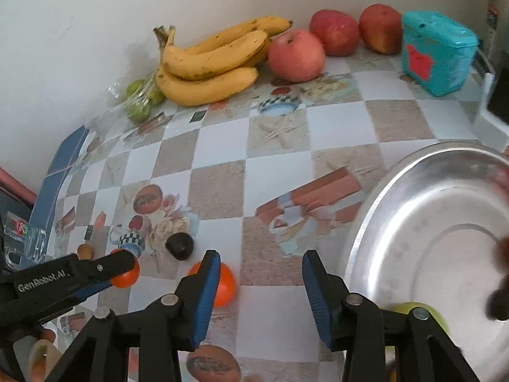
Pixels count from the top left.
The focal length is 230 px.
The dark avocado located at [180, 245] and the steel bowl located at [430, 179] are 0.225m apart.
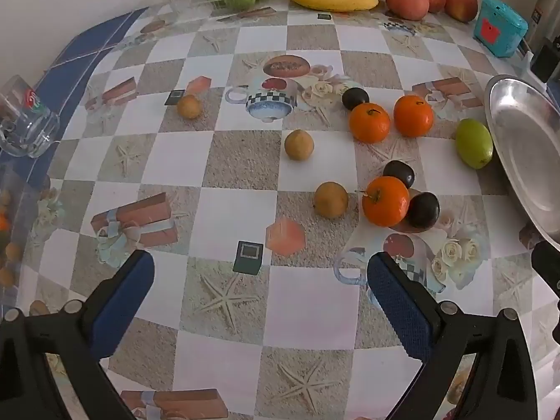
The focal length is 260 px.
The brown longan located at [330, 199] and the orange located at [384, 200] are 0.040m apart.
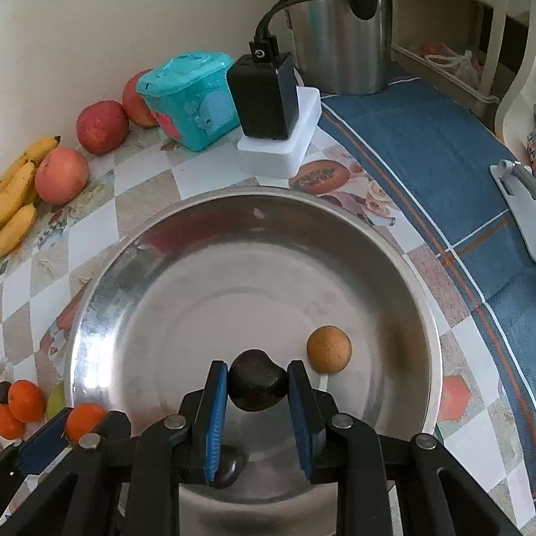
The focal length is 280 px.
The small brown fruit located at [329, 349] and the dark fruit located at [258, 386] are 0.054m apart.
